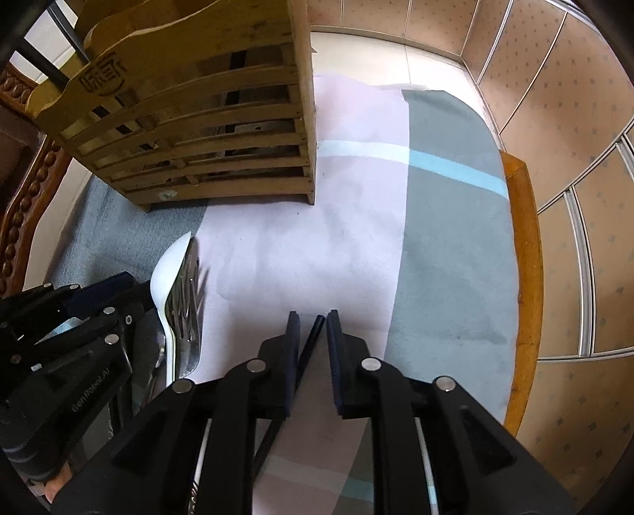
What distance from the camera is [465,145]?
15.0cm

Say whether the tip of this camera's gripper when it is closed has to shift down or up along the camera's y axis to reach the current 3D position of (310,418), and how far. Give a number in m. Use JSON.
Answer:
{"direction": "down", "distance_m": 0.048}

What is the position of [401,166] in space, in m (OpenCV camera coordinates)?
(0.058, -0.061, 0.148)

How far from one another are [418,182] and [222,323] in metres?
0.15

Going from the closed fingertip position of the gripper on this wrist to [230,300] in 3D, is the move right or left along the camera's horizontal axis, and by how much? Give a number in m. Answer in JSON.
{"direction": "left", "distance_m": 0.048}

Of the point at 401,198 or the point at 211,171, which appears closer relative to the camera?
the point at 211,171

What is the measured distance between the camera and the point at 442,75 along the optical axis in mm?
856

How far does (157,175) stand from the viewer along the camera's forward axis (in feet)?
0.37

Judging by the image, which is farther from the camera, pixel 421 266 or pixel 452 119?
pixel 452 119

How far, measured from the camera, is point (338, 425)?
0.11 m

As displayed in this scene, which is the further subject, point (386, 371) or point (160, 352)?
point (160, 352)

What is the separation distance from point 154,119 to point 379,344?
0.510 feet

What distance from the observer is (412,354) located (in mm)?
116

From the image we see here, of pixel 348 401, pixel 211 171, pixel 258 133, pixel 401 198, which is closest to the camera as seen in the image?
pixel 348 401

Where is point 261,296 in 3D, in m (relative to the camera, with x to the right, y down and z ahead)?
(-0.029, 0.021, 0.130)

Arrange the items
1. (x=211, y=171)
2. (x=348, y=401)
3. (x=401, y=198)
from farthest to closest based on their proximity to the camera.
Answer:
(x=401, y=198)
(x=211, y=171)
(x=348, y=401)

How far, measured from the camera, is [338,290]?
0.424 ft

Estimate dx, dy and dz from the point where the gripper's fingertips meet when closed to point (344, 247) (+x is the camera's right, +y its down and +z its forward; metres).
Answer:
(0.016, -0.042, 0.007)

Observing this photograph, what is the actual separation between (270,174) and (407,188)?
3.34 inches

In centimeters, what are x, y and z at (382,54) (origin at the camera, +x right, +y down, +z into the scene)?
(36.1, -107.5, 91.1)

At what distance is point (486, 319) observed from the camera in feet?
0.38

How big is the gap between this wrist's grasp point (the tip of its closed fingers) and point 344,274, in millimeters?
32

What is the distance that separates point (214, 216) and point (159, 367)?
0.339ft

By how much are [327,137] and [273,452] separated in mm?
207

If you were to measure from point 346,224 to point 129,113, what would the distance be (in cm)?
12.8

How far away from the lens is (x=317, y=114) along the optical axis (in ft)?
0.56

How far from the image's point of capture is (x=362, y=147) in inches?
6.11
